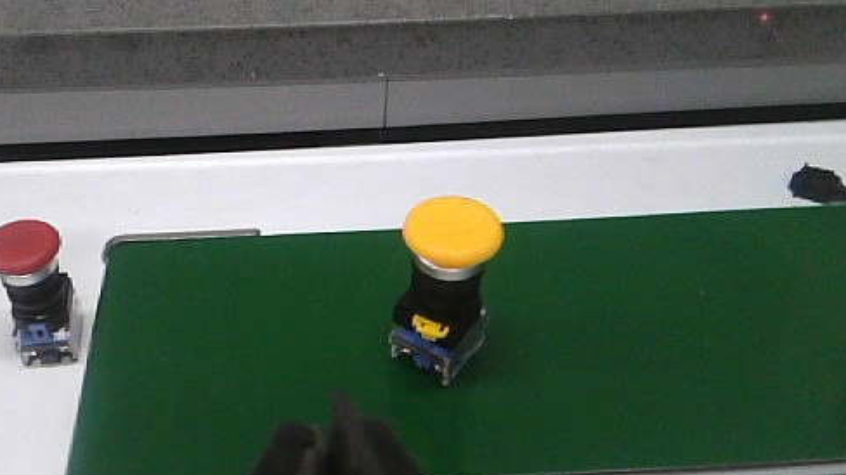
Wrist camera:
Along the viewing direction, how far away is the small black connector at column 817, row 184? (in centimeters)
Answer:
54.9 centimeters
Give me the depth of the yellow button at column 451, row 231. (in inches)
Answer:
12.8 inches
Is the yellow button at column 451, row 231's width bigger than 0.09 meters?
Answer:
Nope
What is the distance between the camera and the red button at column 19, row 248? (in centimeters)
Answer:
42.2 centimeters
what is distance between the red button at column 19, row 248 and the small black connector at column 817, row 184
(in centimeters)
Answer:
48.5 centimeters
